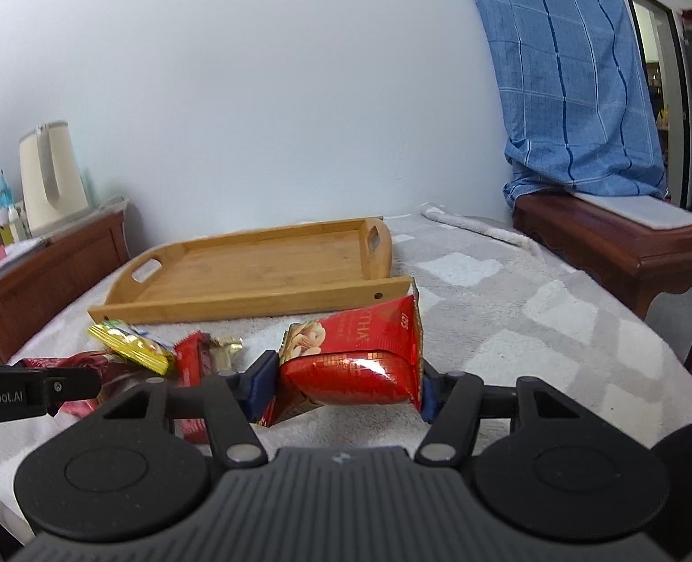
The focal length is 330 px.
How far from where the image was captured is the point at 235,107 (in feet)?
2.15

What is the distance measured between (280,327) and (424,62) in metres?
0.64

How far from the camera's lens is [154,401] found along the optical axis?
0.232 ft

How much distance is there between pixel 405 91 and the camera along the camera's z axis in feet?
2.09

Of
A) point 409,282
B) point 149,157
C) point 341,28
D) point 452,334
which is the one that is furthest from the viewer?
point 149,157

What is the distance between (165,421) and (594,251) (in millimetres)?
516

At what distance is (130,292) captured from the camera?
14.89 inches

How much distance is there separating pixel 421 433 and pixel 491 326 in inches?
5.05

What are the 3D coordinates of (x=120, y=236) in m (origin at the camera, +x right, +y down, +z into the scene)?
(-0.557, -0.109, 0.685)

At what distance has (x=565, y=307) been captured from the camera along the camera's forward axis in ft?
0.94

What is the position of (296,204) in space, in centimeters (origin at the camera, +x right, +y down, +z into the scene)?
(-11.4, -17.6, 75.4)

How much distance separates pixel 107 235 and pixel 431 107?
2.632ft

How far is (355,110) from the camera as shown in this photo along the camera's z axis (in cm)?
66.0

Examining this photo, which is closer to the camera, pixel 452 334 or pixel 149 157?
pixel 452 334

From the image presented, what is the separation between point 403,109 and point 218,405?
0.72 m

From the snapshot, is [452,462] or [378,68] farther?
[378,68]

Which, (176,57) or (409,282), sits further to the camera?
(176,57)

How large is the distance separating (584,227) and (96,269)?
95.5 centimetres

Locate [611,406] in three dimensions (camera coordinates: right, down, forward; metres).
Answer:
(0.194, 0.092, 0.173)

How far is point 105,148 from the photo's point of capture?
0.68 metres

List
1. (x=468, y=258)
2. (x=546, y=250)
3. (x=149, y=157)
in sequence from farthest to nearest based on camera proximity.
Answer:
1. (x=149, y=157)
2. (x=546, y=250)
3. (x=468, y=258)

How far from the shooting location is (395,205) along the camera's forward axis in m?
0.75

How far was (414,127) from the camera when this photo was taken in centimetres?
67.2
